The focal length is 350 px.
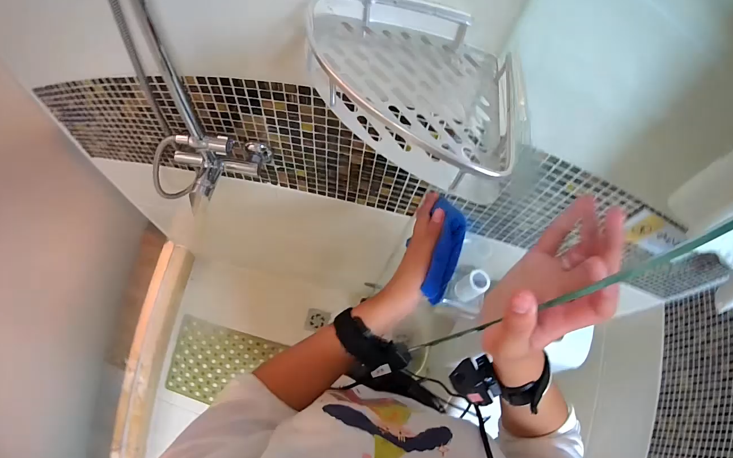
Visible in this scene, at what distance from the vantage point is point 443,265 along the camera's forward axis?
355 millimetres

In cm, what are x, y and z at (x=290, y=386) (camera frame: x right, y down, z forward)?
(-8.4, 17.3, 35.1)

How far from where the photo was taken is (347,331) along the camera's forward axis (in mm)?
374

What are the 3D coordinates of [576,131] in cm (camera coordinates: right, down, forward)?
(32.3, -16.1, 45.4)

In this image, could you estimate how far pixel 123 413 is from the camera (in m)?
0.969

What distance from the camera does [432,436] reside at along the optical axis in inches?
10.97

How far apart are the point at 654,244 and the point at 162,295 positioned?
1.629m

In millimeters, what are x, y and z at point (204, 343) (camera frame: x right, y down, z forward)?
(-670, 458, 1271)

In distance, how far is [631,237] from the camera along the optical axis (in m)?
0.582

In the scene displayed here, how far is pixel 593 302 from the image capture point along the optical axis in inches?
6.63

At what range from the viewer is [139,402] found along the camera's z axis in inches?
40.40

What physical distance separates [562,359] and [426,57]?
88.8 centimetres

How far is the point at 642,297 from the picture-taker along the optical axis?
2.498ft

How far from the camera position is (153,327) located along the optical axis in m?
1.170
